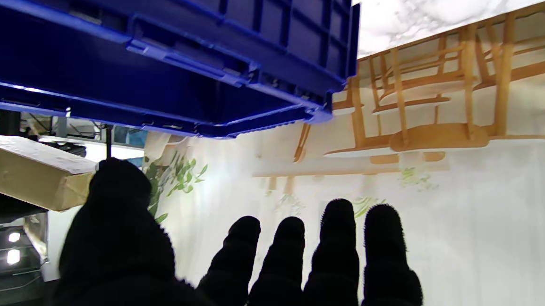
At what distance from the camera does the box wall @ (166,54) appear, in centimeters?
That's 12.8 cm.
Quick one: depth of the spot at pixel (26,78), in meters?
It's about 0.218 m away.
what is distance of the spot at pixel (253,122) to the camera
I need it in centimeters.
Around 31.0 cm.
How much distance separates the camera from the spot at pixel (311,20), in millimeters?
The spot at pixel (311,20) sits about 184 mm away.
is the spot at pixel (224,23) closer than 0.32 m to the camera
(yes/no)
Yes
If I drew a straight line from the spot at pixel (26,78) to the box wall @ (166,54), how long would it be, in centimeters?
It comes to 18.7 cm.
